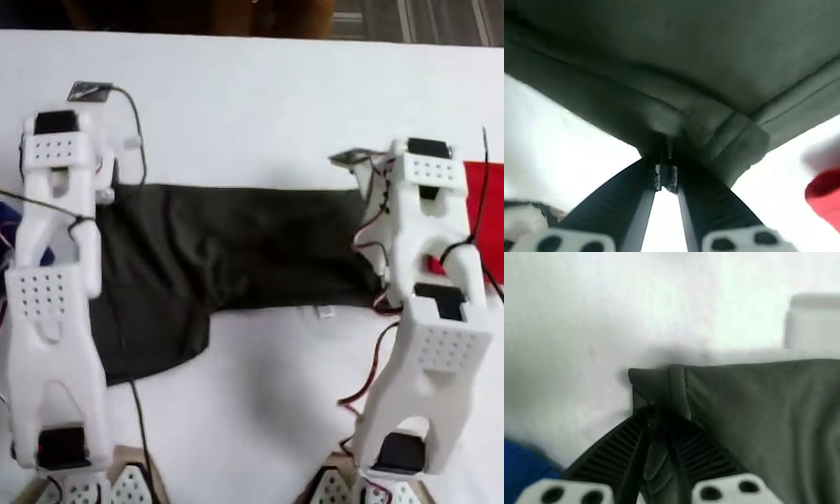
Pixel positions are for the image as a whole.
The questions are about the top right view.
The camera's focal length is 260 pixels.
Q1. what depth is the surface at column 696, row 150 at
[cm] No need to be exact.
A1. 13 centimetres.

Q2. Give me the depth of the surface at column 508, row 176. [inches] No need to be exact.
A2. 8 inches.

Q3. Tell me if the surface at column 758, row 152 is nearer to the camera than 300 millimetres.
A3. Yep.

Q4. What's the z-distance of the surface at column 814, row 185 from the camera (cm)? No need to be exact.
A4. 12 centimetres.

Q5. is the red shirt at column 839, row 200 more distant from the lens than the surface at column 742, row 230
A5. Yep.

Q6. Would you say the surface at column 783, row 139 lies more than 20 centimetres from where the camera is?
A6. Nope.

